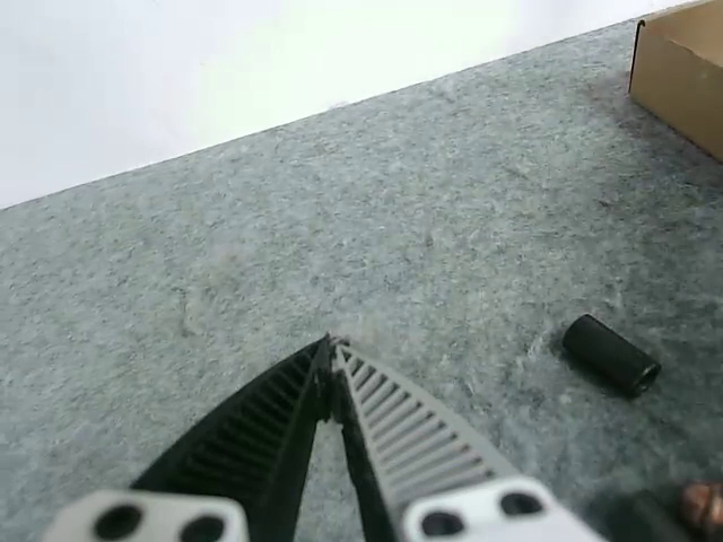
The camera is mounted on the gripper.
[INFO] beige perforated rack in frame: No.
[INFO] lone black sleeve (x, y): (610, 353)
